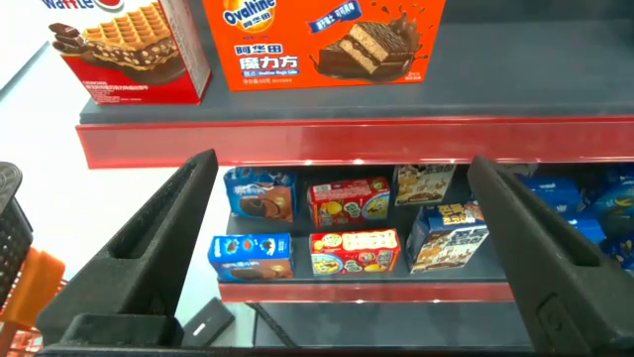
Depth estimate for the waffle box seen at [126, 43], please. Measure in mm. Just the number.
235
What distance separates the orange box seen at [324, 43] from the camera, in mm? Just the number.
256
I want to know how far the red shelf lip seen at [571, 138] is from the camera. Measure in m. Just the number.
0.269
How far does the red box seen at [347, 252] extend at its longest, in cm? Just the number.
14.5
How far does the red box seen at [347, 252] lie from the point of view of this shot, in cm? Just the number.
53.3
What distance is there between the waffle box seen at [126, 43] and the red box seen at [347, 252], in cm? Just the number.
41.4
